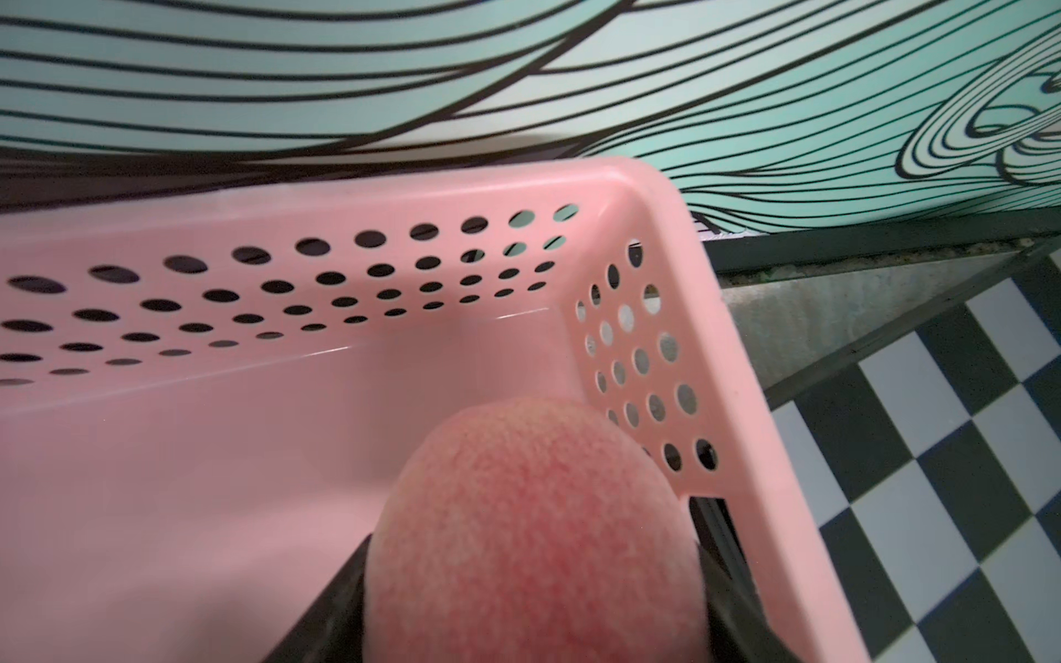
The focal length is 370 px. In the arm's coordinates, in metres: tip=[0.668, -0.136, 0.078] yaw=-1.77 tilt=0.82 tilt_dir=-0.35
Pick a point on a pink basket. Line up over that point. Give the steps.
Pink basket: at (245, 341)
Going straight down, the gripper lands at: (523, 548)
Error right in the image ≈ -0.095 m
Error up in the image ≈ 0.059 m
Image right, in the arm's axes = (cos(yaw), sin(yaw)) = (cos(-1.77), sin(-1.77)) = (-0.198, -0.980)
Image up, in the arm's axes = (-sin(yaw), cos(yaw)) = (0.980, -0.198)
Move = error right * image right + error up * image up = -0.095 * (-0.198, -0.980) + 0.059 * (0.980, -0.198) = (0.077, 0.081) m
Target = tip + move = (0.668, -0.136) + (0.077, 0.081) = (0.745, -0.055) m
Length of the move = sqrt(0.077^2 + 0.081^2) = 0.112 m
Lined up to begin with (within 0.02 m)? 0.112 >= 0.02, so no
